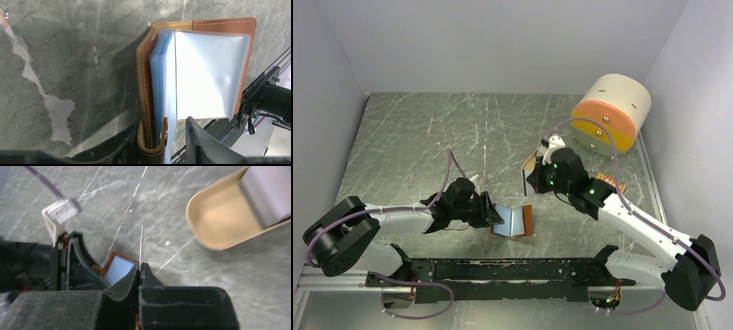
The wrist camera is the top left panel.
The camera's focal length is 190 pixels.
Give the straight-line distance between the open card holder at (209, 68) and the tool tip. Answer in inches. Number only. 2.2
